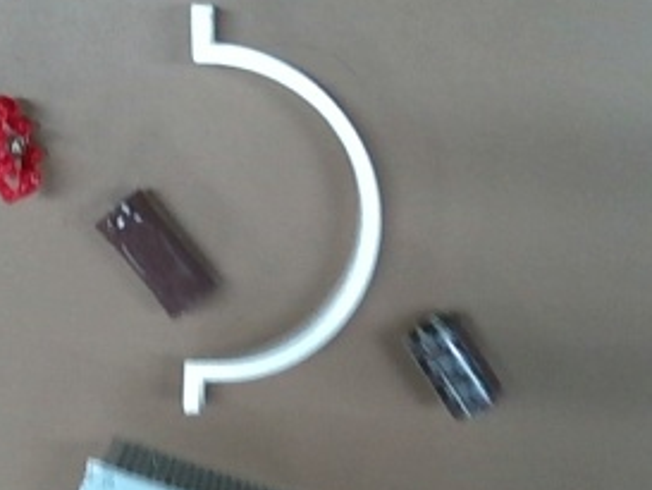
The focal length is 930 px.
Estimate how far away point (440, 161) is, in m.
0.448
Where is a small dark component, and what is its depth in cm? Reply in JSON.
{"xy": [142, 230], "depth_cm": 45.3}
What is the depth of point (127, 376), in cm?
49.5
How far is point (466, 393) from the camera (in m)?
0.458
